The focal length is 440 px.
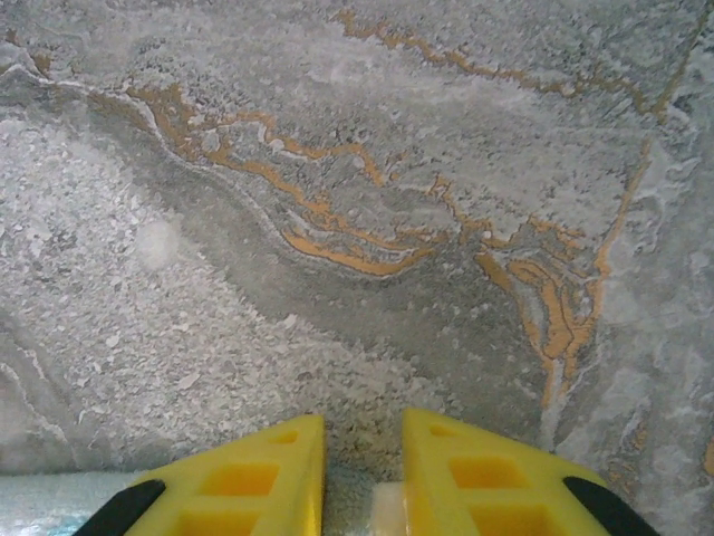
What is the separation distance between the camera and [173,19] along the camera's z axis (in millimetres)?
110

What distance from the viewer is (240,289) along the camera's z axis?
0.10 meters

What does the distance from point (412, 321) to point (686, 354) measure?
0.181ft

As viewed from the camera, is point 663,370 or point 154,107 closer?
point 663,370

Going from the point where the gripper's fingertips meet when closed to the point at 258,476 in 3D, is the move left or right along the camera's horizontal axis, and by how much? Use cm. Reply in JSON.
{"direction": "left", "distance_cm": 1.8}

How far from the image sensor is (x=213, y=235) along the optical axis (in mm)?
105

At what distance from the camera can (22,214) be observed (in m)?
0.12

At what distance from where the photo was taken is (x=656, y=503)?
0.09 metres

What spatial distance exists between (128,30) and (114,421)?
0.10 m

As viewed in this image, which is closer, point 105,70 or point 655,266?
point 655,266

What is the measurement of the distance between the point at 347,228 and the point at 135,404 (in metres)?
0.07

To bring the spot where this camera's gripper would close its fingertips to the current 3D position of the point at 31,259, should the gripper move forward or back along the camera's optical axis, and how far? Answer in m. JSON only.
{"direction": "forward", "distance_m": 0.021}

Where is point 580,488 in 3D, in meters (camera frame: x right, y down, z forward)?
(0.031, 0.031, 0.061)

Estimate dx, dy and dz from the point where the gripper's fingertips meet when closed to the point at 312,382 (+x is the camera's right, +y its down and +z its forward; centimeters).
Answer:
(-1.1, -0.9, 0.6)

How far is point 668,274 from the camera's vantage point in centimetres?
8.8

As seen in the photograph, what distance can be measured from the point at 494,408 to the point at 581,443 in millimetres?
19

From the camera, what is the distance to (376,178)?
0.10m

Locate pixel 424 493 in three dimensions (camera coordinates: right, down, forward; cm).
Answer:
(1.0, 3.4, 6.6)

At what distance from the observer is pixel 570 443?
90 millimetres

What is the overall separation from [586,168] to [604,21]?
32mm

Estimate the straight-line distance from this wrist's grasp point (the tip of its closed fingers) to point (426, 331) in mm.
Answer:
26

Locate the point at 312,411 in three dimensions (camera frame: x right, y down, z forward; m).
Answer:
(-0.010, 0.033, 0.099)

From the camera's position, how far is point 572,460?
89mm

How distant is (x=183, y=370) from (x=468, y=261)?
7.2 centimetres
